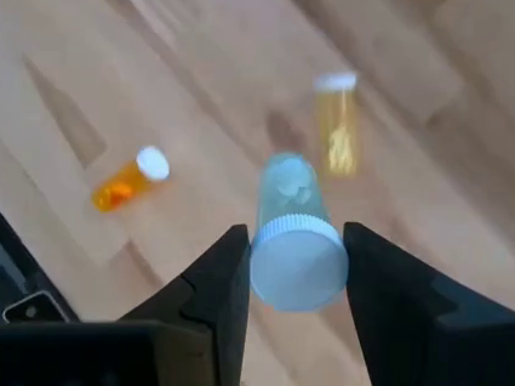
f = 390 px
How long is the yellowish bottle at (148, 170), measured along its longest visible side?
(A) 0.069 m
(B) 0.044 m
(A) 0.069 m
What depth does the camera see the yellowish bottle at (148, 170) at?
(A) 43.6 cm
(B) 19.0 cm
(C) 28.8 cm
(C) 28.8 cm
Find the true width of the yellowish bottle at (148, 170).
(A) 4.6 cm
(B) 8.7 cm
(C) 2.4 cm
(C) 2.4 cm
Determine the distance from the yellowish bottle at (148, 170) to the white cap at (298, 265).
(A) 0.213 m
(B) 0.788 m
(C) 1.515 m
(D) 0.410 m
(A) 0.213 m
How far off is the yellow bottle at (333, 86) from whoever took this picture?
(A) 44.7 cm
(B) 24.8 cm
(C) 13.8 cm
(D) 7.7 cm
(B) 24.8 cm
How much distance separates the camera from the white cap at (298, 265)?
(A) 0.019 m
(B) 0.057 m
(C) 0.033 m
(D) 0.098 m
(D) 0.098 m
